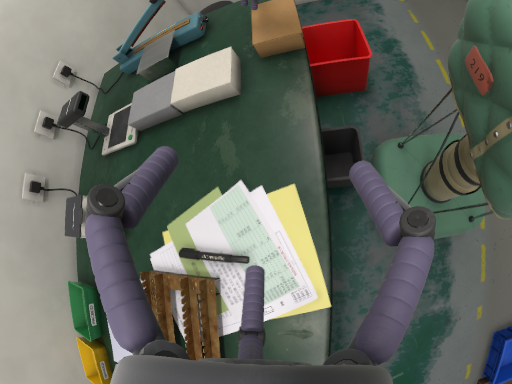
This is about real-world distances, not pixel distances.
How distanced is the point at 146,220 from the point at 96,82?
28.82 inches

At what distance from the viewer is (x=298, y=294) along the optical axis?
34.5cm

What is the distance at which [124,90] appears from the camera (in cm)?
63.6

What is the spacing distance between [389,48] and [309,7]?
0.69 m

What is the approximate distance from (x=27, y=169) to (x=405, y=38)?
1.98 m

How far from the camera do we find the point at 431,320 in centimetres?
77.8

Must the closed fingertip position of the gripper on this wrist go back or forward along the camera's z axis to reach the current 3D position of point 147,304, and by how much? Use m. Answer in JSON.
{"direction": "back", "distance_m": 0.076}

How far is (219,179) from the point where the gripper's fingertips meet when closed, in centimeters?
31.4

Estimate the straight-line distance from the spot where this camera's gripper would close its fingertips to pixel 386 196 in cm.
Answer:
6.9

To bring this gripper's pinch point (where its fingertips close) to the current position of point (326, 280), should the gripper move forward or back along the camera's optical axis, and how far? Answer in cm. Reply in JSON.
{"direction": "forward", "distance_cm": 20.4}

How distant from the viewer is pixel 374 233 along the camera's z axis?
0.97m

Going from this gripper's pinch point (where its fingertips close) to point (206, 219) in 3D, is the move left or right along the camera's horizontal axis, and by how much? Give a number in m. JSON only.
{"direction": "left", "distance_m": 0.096}

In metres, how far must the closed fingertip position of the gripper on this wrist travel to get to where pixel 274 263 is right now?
0.26

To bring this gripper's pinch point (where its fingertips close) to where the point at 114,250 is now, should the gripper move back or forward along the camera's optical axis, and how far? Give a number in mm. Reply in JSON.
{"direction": "back", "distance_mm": 73}

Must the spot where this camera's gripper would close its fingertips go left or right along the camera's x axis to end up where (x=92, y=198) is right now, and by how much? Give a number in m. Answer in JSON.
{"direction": "left", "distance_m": 0.055}

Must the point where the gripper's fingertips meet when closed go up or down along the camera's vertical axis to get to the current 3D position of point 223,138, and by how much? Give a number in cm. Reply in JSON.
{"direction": "up", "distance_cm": 11.4}

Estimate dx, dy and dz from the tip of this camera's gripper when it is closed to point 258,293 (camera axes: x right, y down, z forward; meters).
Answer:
(-0.001, 0.057, 0.010)

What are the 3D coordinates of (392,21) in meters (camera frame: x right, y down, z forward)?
(0.913, -1.141, 1.062)

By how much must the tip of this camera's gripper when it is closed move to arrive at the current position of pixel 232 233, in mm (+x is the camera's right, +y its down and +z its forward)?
(-44, 65, 274)

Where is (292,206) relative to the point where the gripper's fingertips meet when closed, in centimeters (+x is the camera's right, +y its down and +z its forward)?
(5.7, 1.5, 24.4)
